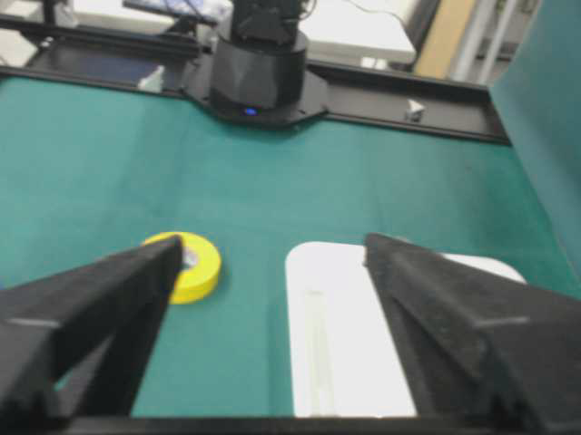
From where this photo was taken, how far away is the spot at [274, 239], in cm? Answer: roughly 58.4 cm
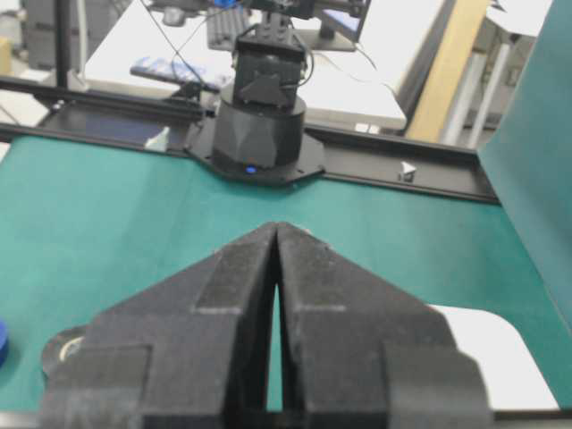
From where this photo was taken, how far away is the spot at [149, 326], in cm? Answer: roughly 8.6 cm
